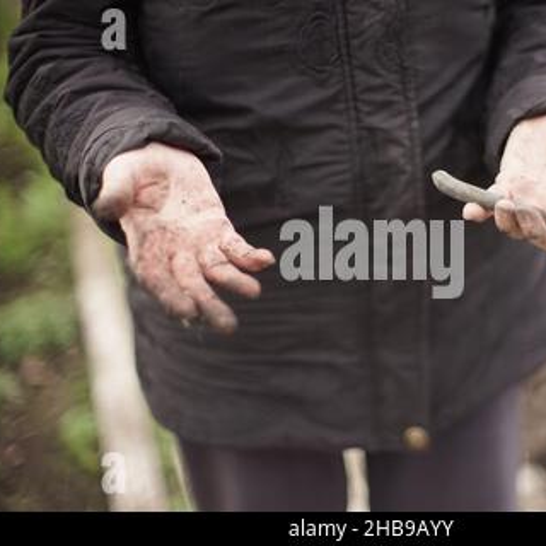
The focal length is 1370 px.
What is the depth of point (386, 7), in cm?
111.5
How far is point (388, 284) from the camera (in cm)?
120.6
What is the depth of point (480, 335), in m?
1.283
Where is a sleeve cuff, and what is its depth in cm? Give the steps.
Pixel: (135, 139)
Endpoints: (79, 178), (191, 125)
Span in the image = sqrt((191 - 79)^2 + (178 - 125)^2) = 124 px
Physical span: about 9.3 cm
Depth = focal length * physical span / span in the image = 1370 * 9.3 / 124 = 102.8 cm
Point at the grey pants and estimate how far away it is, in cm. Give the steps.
Pixel: (391, 476)
Endpoints: (190, 487), (517, 459)
Span in the image = sqrt((517 - 190)^2 + (487 - 459)^2) = 328 px
Physical span: about 32.7 cm
Depth = focal length * physical span / span in the image = 1370 * 32.7 / 328 = 136.6 cm
